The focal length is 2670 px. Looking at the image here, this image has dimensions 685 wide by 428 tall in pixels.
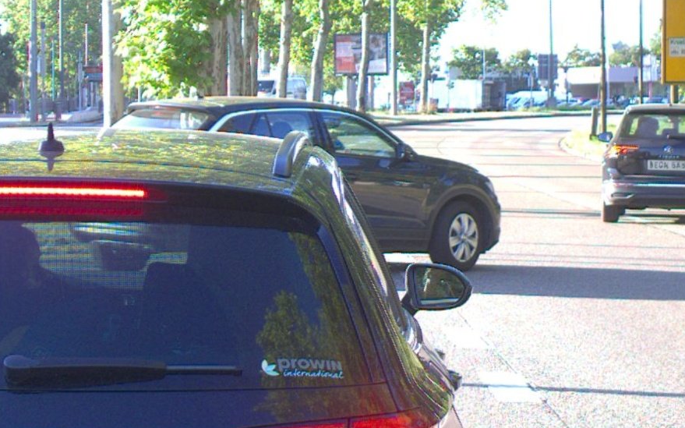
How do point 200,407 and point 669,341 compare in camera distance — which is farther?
point 669,341

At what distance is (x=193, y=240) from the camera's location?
16.5 ft

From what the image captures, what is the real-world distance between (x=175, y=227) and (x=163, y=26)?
119 ft

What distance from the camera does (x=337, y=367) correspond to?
16.0 feet

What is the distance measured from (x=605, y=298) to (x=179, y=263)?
54.3 ft

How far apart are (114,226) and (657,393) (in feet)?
31.4

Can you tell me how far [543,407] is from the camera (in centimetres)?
1351

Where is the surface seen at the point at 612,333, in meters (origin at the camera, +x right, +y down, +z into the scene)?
(1.82, 0.79, 18.07)

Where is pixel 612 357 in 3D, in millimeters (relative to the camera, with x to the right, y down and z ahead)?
(1642, 864, 16305)

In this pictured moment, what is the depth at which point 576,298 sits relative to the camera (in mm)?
21223

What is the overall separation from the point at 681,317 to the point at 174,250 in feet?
48.4

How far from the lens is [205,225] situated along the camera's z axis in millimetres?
4924

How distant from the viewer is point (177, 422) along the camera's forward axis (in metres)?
4.79

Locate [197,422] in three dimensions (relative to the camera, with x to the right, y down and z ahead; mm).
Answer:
(-260, 371, 4784)

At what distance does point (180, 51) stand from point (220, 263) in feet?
117

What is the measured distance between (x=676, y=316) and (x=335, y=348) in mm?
14901

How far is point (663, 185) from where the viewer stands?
1383 inches

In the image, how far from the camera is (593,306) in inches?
803

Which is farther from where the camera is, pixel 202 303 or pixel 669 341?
pixel 669 341

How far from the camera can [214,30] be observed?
40.7 metres
